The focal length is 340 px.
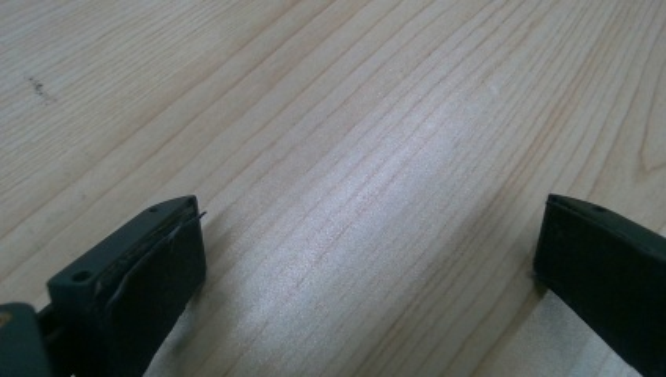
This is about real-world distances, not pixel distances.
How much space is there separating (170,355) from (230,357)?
0.016 metres

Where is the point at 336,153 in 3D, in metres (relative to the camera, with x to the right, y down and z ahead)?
(0.001, -0.011, 0.111)

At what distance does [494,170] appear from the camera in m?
0.108

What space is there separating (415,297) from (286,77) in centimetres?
8.5

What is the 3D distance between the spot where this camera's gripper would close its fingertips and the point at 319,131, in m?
0.030

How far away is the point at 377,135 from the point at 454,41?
0.167 ft

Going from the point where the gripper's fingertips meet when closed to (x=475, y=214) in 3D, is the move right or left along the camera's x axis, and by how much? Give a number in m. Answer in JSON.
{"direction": "right", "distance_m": 0.033}

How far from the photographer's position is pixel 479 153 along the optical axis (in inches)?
4.35

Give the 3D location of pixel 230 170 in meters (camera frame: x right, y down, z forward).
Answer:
(-0.033, -0.006, 0.109)

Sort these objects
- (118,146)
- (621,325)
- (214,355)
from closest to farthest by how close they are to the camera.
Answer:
(621,325) < (214,355) < (118,146)

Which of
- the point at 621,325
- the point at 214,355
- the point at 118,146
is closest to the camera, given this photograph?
the point at 621,325

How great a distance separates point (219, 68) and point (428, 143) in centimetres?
7.9

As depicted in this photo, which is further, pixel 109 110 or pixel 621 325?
pixel 109 110

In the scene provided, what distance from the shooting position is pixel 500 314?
0.093 m

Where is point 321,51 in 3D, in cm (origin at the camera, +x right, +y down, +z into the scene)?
(-0.5, -5.1, 12.6)

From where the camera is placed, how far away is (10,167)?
11.0 centimetres

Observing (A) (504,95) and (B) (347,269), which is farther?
(A) (504,95)

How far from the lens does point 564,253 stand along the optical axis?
0.251 feet

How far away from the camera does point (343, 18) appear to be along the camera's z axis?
13.2 cm

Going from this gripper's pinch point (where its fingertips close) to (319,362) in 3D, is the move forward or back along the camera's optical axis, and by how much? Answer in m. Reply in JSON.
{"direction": "back", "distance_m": 0.024}

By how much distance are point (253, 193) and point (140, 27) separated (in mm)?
85

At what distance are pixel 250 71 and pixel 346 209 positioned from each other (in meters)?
0.062

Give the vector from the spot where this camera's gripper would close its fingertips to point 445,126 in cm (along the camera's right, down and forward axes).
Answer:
(2.8, -2.8, 0.1)

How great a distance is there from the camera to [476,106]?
0.117 meters

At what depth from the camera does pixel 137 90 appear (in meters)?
0.120

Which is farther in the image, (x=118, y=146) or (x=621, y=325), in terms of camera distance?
(x=118, y=146)

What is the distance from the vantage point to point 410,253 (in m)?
0.099
